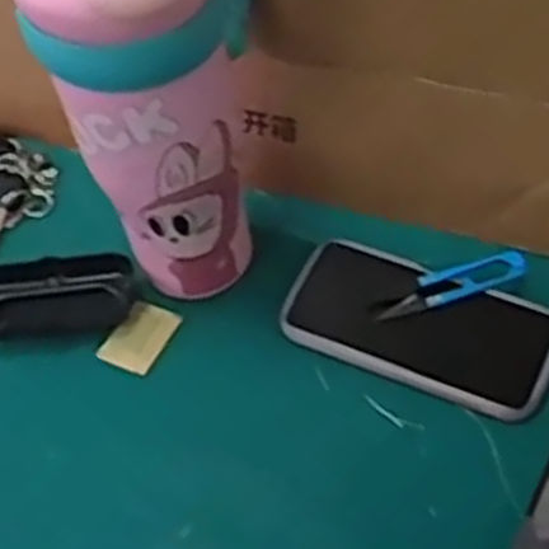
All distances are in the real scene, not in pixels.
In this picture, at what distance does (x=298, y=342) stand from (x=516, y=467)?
0.158 m

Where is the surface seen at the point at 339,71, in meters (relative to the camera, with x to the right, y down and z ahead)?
(0.043, -0.133, 0.642)

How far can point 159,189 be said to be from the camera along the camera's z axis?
1.841 feet

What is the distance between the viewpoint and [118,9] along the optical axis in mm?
455

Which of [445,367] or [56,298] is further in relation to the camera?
[56,298]

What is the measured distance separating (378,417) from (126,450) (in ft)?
0.511

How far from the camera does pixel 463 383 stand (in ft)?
1.946

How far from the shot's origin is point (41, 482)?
1.981 feet

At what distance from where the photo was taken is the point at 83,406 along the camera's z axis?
628 millimetres

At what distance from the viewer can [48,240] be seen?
0.718 m

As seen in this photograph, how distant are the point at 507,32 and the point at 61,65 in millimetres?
284

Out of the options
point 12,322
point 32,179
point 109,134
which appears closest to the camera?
point 109,134

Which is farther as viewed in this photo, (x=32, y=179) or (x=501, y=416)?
(x=32, y=179)

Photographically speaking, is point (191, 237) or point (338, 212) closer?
point (191, 237)

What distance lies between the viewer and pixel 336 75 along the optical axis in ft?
2.115

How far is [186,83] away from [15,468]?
26.2cm

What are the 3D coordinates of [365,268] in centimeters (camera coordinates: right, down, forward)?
(6.1, -0.4, 65.2)

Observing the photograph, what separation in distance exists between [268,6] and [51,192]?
220 millimetres

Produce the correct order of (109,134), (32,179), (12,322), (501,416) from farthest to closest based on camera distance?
(32,179), (12,322), (501,416), (109,134)

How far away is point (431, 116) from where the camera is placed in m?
0.636

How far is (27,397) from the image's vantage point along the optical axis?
0.637 metres

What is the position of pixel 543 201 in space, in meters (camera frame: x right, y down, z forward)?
(0.178, -0.049, 0.637)
